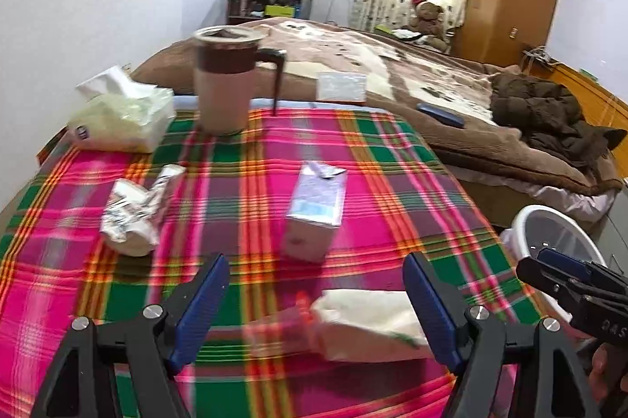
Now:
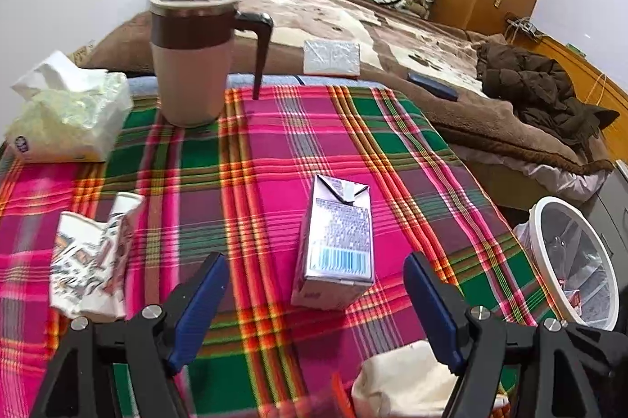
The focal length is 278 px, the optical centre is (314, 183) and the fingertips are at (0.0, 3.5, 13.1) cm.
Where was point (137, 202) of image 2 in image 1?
[181, 170]
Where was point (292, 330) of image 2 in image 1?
[280, 272]
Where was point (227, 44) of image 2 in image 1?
[251, 72]
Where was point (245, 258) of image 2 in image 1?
[251, 221]
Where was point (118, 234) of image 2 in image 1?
[164, 189]
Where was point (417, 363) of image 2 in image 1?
[376, 304]
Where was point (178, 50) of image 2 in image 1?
[214, 73]
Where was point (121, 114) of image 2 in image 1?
[166, 121]
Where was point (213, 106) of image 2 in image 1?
[240, 120]
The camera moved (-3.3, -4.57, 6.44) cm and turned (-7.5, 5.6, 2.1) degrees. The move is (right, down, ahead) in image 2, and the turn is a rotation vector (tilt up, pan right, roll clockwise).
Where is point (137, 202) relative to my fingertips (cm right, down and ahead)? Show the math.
In image 1: (181, 170)
Lens distortion: large, but it has little effect on this depth
With the camera's turn undone = (181, 170) rotated by (7.5, -5.6, -2.1) degrees = (142, 137)
Parallax in y = 137 - 202 = -65 px
Pixels from centre = 137 - 183 = -46 px
Depth = (focal length * move down - pixels from centre * move ahead) / parallax = (278 * (-4.57) - (-46) * 6.44) / (-65) = (-1270.46 - (-296.24)) / (-65) = -974.22 / (-65) = 15.0 cm
Right of the camera ≈ -11.2 cm
Down from the camera ≈ 1.2 cm
From the fingertips = (right, down, depth) - fingertips = (-11.2, 1.2, 15.0) - (0.0, 3.5, 13.1) = (-11.2, -2.3, 1.9) cm
Between the fingers? no
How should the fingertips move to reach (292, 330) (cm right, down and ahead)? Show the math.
In image 1: (280, 272)
Lens distortion: too large to triangulate
Depth ≈ 15.4 cm
Right of the camera ≈ -1.4 cm
Down from the camera ≈ 9.1 cm
From the fingertips = (right, down, depth) - fingertips = (-1.4, 9.1, 15.4) - (0.0, 3.5, 13.1) = (-1.4, 5.6, 2.3) cm
Between the fingers? no
